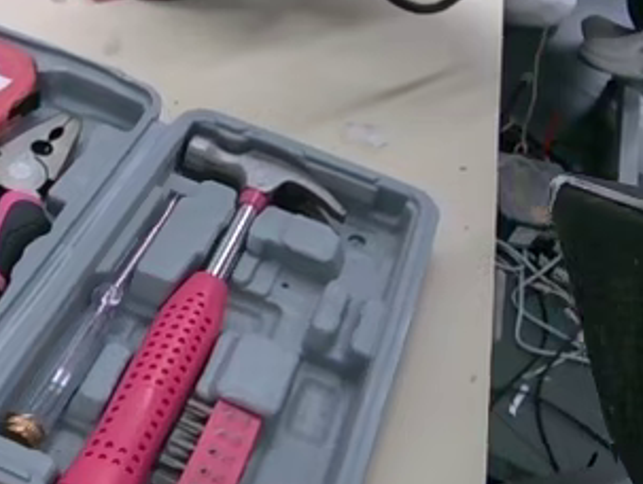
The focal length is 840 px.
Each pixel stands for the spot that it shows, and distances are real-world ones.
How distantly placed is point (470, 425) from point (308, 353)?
6.3 centimetres

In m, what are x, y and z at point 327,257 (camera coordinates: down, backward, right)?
(0.006, -0.329, 0.002)

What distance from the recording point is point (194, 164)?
36.0cm

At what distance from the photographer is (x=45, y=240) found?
0.972 feet

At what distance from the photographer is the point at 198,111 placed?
1.222 ft

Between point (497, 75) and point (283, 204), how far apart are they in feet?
0.647

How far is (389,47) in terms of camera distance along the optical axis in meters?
0.489

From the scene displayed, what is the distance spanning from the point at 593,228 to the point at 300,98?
0.349 metres

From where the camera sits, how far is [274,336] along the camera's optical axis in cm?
30.6

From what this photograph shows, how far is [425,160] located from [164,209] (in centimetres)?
14.4

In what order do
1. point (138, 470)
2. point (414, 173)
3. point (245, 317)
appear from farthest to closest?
point (414, 173), point (245, 317), point (138, 470)

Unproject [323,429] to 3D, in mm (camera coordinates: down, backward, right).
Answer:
(63, -281, 0)

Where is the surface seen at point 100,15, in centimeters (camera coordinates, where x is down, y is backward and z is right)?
(-12.3, -44.7, -12.0)

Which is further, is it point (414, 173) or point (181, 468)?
point (414, 173)

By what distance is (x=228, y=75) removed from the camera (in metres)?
0.433

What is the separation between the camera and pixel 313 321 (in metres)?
0.308

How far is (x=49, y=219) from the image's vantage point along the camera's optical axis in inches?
12.49

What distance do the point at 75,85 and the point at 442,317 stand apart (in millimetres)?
192

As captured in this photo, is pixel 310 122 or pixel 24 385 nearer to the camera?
pixel 24 385

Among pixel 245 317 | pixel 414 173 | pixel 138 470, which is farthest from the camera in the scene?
pixel 414 173

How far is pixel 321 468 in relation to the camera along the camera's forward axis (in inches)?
10.64

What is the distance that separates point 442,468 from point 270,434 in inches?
2.42

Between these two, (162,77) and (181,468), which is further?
(162,77)
